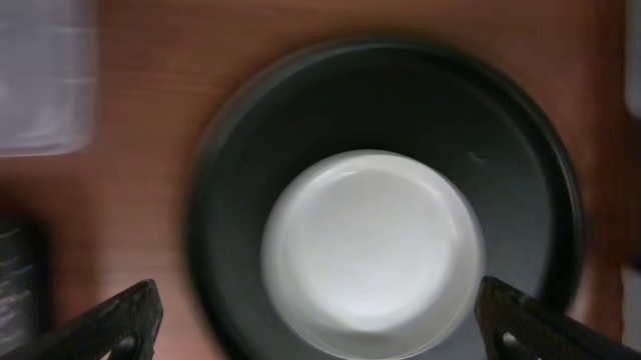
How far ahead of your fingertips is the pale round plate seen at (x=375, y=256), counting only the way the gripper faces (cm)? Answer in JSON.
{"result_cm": 16.4}
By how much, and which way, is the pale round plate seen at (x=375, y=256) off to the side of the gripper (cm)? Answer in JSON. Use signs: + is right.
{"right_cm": 4.9}
